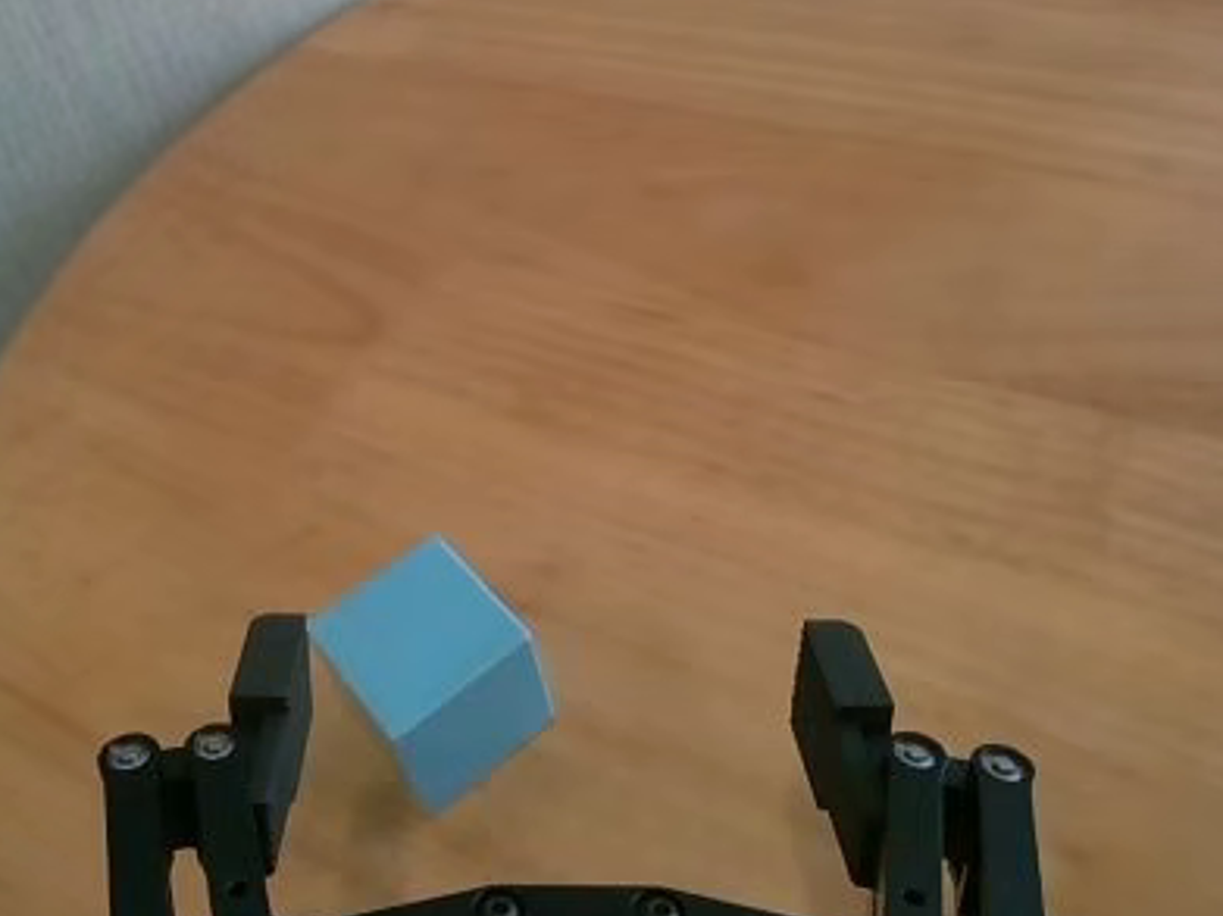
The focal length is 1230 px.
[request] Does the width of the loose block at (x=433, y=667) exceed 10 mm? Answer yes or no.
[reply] Yes
